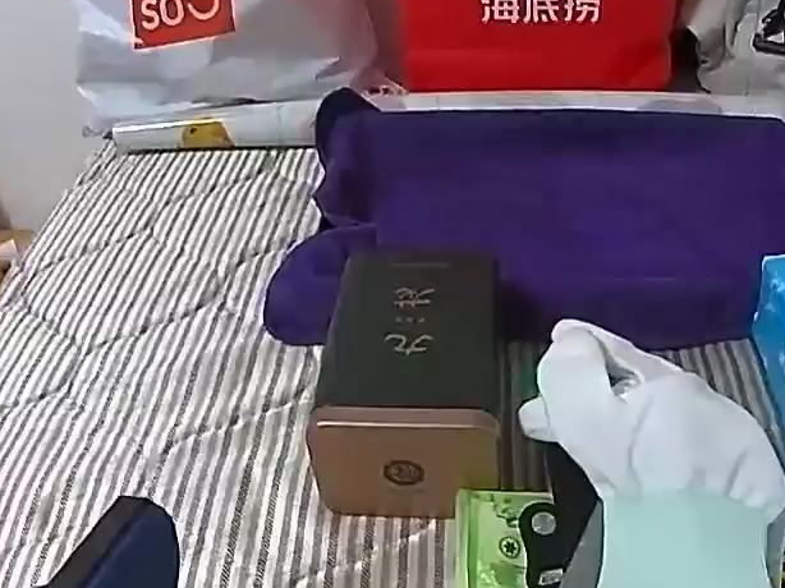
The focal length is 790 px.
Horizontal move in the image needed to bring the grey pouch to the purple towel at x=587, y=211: left.
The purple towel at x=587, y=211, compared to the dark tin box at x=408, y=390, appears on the right side in the image.
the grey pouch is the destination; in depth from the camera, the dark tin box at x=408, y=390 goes farther
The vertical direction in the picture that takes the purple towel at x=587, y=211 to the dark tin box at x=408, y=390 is down.
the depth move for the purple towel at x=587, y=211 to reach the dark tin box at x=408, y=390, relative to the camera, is closer
